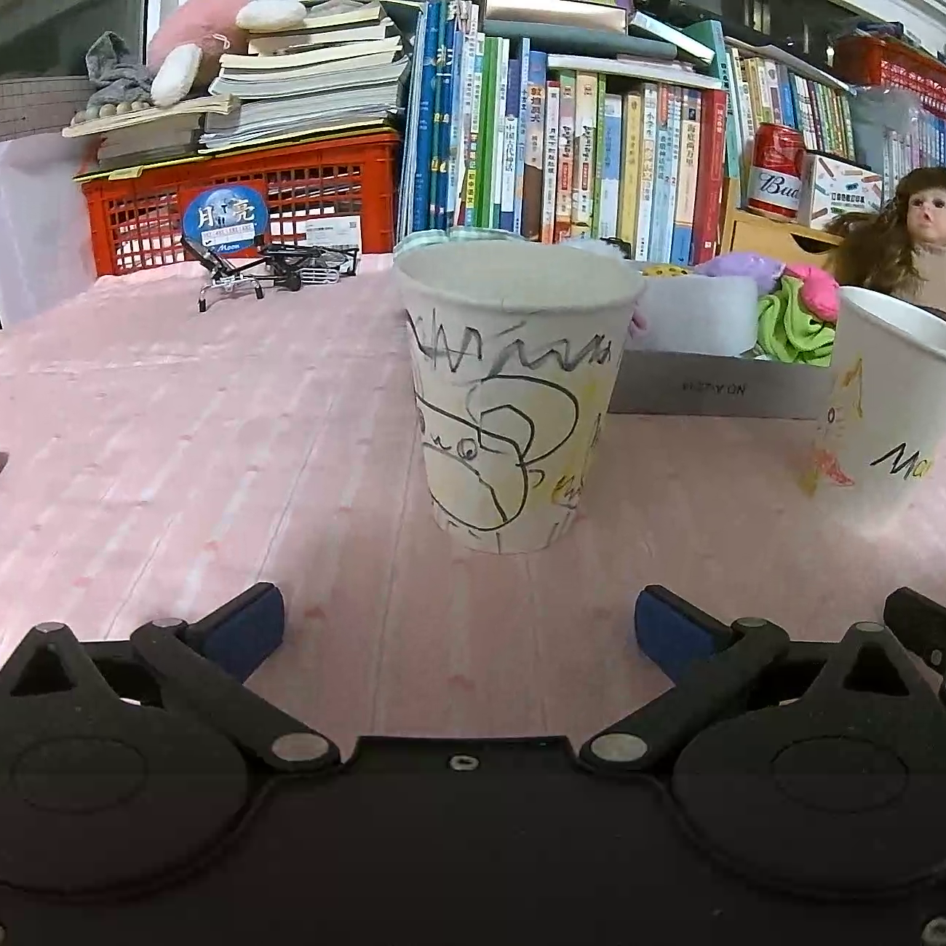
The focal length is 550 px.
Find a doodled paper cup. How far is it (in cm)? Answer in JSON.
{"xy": [514, 394], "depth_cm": 14.3}
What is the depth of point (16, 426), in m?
0.244
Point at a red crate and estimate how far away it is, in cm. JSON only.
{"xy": [240, 203], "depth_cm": 50.6}
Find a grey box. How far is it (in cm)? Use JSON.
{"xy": [714, 390], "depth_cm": 25.6}
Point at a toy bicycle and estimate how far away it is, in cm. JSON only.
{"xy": [269, 265], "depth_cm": 48.2}
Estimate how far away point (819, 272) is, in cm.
27.9
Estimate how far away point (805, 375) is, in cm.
25.2
